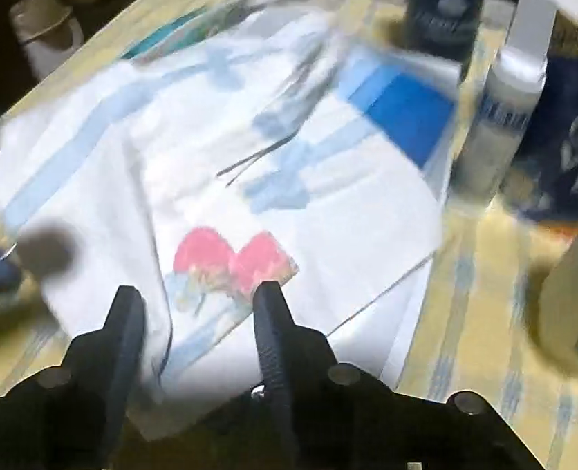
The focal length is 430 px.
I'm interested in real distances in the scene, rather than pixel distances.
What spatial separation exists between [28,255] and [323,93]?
12.9cm

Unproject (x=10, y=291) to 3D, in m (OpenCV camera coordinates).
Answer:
(-0.119, 0.028, 0.156)

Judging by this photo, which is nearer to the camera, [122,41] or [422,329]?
[422,329]

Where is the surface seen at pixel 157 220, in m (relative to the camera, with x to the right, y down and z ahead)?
(-0.042, -0.005, 0.133)

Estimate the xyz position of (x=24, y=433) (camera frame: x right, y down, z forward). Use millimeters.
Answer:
(-43, 36, 57)

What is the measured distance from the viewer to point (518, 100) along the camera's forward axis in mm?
134

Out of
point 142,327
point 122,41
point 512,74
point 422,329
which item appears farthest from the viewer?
point 122,41

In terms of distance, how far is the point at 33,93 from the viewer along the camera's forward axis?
0.785 feet

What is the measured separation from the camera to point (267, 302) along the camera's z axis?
4.34 inches

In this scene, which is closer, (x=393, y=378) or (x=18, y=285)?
(x=393, y=378)

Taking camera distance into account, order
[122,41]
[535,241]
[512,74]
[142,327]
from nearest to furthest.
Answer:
1. [142,327]
2. [512,74]
3. [535,241]
4. [122,41]

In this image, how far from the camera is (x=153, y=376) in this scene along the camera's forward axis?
0.114 metres

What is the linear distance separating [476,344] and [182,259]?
4.43 inches

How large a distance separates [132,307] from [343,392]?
0.190 feet

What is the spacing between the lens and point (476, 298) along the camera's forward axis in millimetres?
159

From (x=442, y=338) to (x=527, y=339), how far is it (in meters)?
0.038

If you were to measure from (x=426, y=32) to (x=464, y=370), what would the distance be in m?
0.179

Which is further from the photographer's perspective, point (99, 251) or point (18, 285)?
point (18, 285)

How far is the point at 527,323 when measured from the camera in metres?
0.151

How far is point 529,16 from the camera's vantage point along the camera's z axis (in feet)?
0.382

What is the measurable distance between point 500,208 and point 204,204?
0.137m

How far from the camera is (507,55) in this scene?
0.425 feet

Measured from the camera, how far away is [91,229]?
0.128 m
